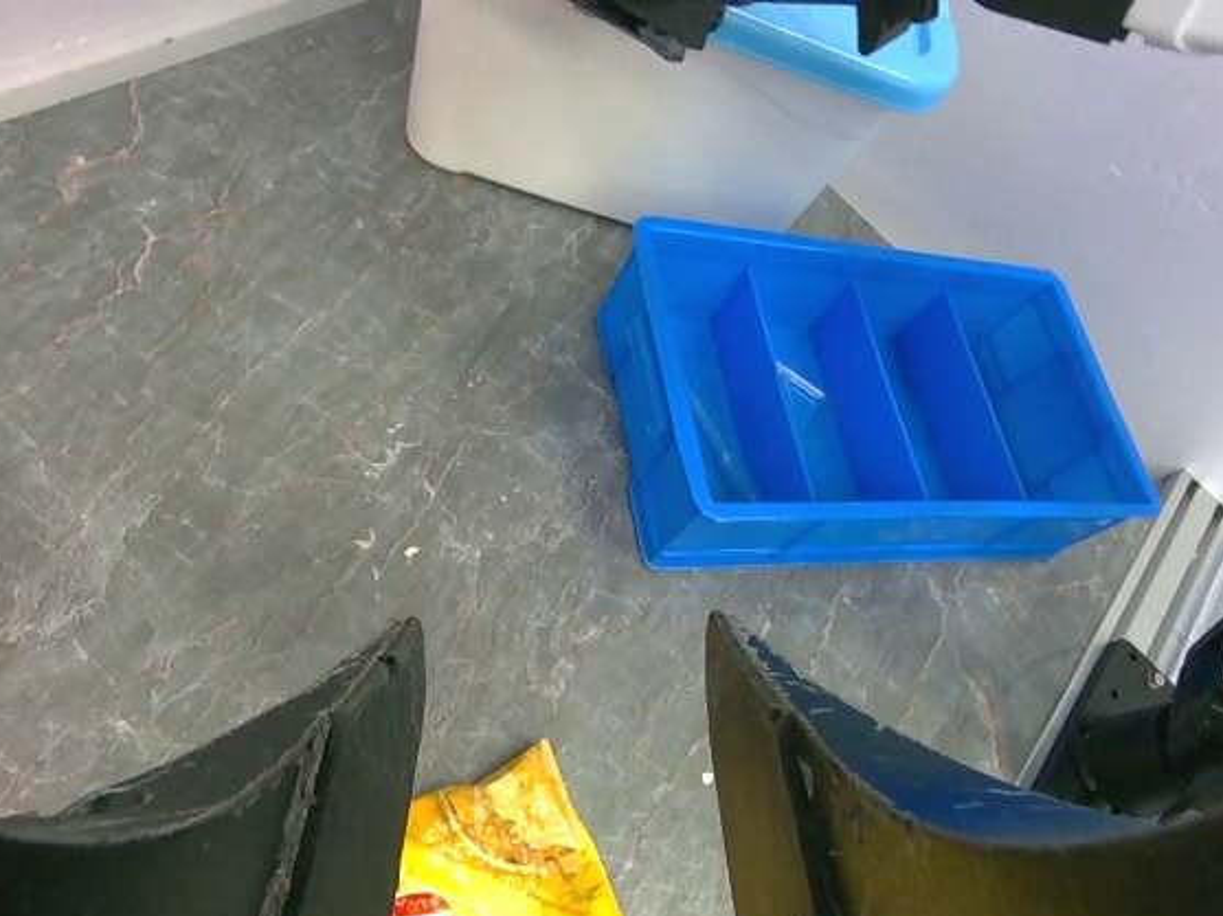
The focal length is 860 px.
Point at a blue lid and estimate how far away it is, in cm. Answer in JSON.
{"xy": [804, 38], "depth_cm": 46.6}
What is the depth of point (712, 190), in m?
0.592
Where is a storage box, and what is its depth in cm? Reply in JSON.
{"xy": [833, 400], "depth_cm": 60.4}
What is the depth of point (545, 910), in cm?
40.9
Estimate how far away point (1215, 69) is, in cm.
55.5
